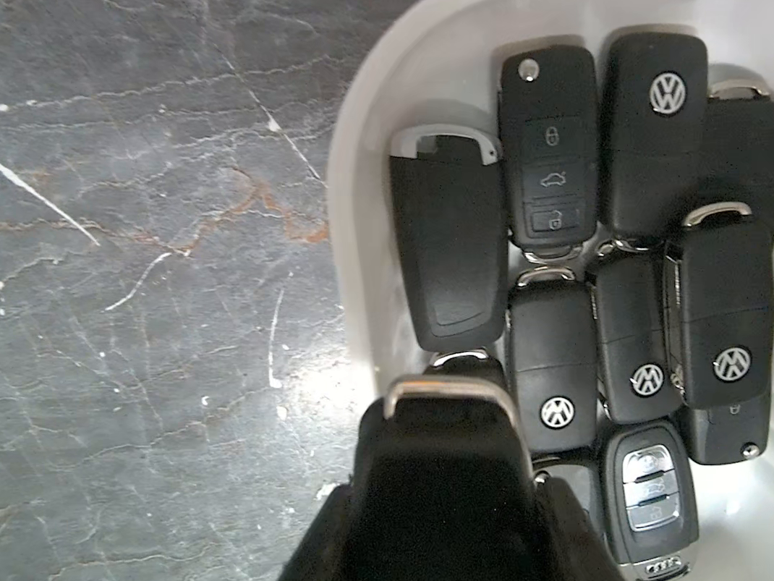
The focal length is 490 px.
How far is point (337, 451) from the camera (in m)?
0.202
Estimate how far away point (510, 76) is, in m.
0.155
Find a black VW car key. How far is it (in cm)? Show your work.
Position in the image: (548, 306)
Edges: (546, 267), (558, 452)
Apparent span = √((558 - 546)² + (452 - 267)²) = 185 px
Actual span ≈ 6.8 cm
Depth = focal length × actual span / apparent span = 490 × 6.8 / 185 = 18.0 cm
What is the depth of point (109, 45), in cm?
16.2
